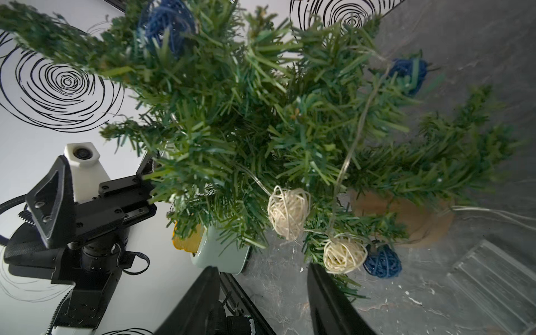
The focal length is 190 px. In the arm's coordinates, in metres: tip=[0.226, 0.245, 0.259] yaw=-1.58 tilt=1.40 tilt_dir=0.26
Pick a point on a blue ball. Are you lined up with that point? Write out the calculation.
Blue ball: at (382, 264)
Where the gripper would land, going straight down: (471, 322)
Gap right in the picture ≈ 0.004 m
Gap up in the picture ≈ 0.025 m
Picture right, in the arm's axes = (cos(yaw), sin(yaw)) = (cos(-1.58), sin(-1.58)) = (-0.009, -1.000)
Picture up, in the arm's axes = (-sin(yaw), cos(yaw)) = (1.000, -0.009)
Move = gap right * picture right + gap up * picture up = 0.004 * (-0.009, -1.000) + 0.025 * (1.000, -0.009) = (0.025, -0.004) m
Target = tip + move = (0.226, 0.245) + (0.025, -0.004) = (0.251, 0.241) m
Distance to move = sqrt(0.025^2 + (-0.004)^2) = 0.025 m
Lined up (within 0.02 m)? 0.025 >= 0.02, so no
